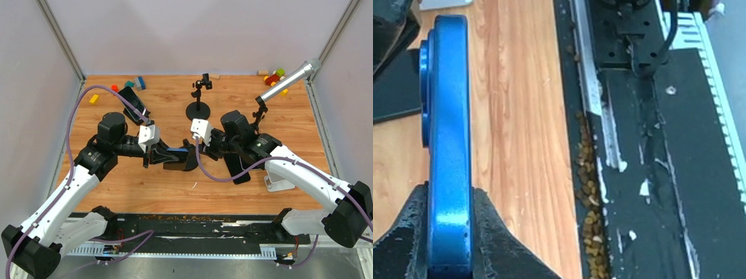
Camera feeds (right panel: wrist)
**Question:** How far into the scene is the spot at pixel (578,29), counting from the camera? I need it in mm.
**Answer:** It's roughly 550 mm from the lens.

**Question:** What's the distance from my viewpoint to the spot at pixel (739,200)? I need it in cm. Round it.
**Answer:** The camera is 47 cm from the spot at pixel (739,200).

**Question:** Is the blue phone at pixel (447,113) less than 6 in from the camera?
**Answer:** yes

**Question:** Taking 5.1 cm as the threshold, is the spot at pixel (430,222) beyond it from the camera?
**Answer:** yes

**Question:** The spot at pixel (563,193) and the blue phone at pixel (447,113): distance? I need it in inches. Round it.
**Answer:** Straight line: 14 in.

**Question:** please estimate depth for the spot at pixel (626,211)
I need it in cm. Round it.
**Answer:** Approximately 45 cm.

